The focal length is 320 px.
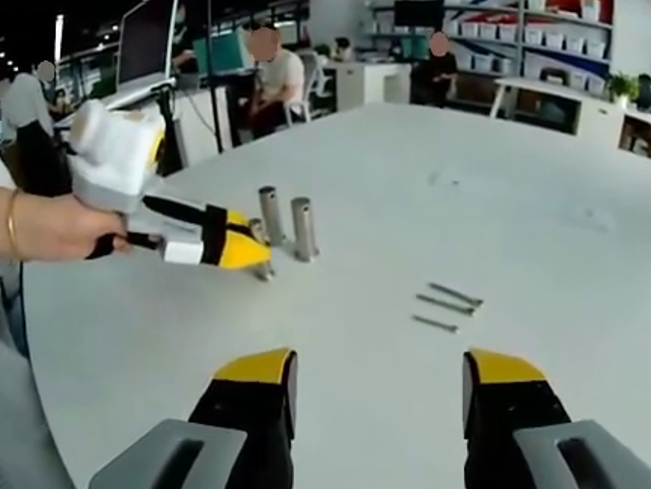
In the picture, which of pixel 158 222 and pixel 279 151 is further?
pixel 279 151

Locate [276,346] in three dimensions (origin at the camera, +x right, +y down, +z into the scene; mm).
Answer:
(-40, 81, 245)

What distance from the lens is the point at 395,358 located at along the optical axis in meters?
0.225

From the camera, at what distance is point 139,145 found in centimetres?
19.0

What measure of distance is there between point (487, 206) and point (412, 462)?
1.170 feet

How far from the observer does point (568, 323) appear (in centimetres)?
21.9

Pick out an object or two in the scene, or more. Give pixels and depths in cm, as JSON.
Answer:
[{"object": "upright pins", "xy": [305, 230], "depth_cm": 31.5}]

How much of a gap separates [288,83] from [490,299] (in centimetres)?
245.3

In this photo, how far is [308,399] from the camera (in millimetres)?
203

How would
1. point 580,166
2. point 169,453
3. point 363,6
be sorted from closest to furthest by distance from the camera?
point 169,453 → point 580,166 → point 363,6

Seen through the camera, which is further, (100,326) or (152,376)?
(100,326)

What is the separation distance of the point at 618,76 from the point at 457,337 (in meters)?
3.416

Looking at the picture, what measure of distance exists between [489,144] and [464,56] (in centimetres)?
490.2

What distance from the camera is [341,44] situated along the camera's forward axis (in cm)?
420.8

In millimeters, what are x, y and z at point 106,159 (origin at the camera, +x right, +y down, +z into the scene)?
(-157, -54, 180)

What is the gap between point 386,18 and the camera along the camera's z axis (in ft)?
14.824

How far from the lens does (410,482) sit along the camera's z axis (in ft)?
0.477

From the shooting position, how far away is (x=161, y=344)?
0.800ft
